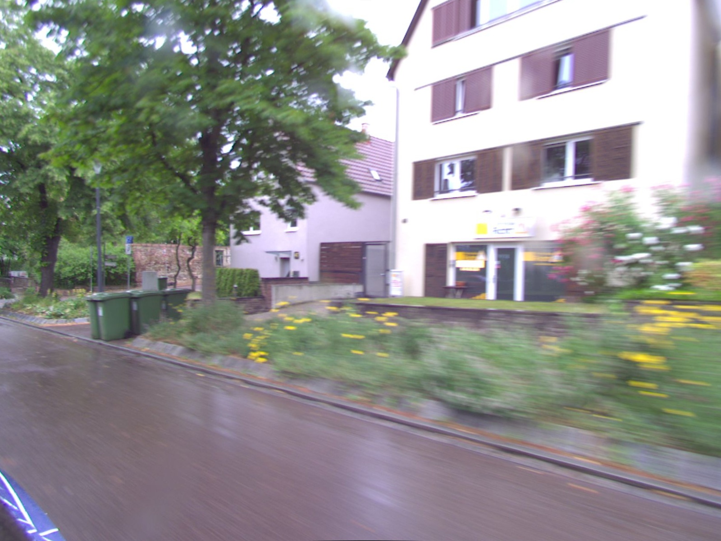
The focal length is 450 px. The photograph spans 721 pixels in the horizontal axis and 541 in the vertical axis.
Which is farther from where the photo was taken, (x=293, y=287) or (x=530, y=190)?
(x=293, y=287)

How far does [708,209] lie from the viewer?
8.75 metres

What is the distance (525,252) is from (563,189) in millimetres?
2094

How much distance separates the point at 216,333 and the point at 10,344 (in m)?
5.75

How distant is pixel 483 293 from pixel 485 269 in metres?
0.77

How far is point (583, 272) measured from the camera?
1049 cm

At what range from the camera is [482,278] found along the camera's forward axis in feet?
47.9

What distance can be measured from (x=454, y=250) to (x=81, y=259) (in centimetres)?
2703

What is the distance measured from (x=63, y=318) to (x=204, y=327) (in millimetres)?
8351

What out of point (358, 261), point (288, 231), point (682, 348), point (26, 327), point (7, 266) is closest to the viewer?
point (682, 348)

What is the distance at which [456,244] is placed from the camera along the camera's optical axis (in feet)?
50.1

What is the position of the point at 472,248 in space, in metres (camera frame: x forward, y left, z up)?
(14.83, -3.72, 0.71)

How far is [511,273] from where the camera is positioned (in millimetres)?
14011

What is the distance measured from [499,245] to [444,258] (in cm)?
196

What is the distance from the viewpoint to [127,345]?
9732 mm

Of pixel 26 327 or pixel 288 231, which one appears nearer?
pixel 26 327

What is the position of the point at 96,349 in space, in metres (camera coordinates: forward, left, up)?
(9.64, 5.59, -1.62)

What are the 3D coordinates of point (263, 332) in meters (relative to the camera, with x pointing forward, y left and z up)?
(8.04, 1.72, -1.07)

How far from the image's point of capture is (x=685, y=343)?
3.29 meters

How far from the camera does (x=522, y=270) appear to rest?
13.6m

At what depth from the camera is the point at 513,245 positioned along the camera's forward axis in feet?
45.5

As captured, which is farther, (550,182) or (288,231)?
(288,231)

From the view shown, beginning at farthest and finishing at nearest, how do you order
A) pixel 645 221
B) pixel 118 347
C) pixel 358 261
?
pixel 358 261, pixel 118 347, pixel 645 221
